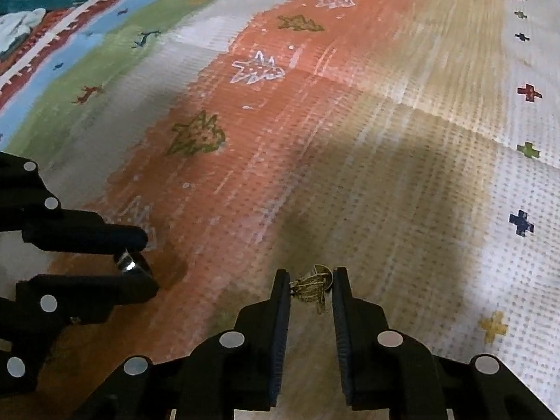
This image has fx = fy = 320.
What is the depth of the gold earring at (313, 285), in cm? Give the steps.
Actual size ≈ 1.8 cm
Opposite edges: (304, 302), (324, 265)
Apparent size = √((324 − 304)² + (302 − 265)²) = 42 px
Distance = focal length × actual size ÷ apparent size = 320 × 1.8 ÷ 42 = 13.7 cm
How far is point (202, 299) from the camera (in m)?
0.13
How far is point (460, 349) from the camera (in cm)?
11.7
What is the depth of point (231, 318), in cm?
12.9
